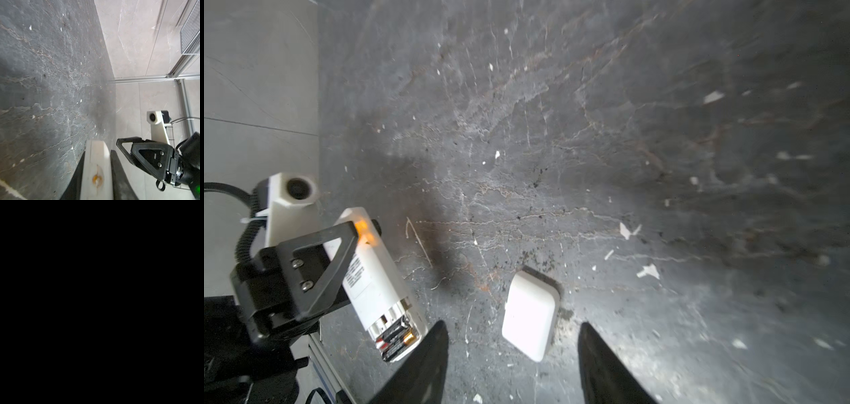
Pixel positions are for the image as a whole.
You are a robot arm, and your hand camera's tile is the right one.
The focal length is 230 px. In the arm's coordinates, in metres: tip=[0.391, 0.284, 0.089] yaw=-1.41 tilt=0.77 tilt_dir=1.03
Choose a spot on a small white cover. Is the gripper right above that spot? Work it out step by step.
Small white cover: pixel (529, 315)
Spot straight below the gripper: (576, 280)
Gap right in the picture ~ -0.032 m
Gap up in the picture ~ -0.027 m
Picture right, in the arm's axes = (cos(yaw), sin(yaw)) = (cos(-1.41), sin(-1.41)) = (0.160, -0.987)
Picture up, in the arm's axes = (-sin(yaw), cos(yaw)) = (0.987, 0.160)
Move = gap right * picture right + gap up * picture up = -0.032 * (0.160, -0.987) + (-0.027) * (0.987, 0.160) = (-0.032, 0.027) m
New position = tip + move = (0.391, 0.284) + (-0.032, 0.027) = (0.359, 0.311) m
Length of the move = sqrt((-0.032)**2 + 0.027**2) = 0.042 m
Lined up (within 0.02 m)? 0.042 >= 0.02, so no
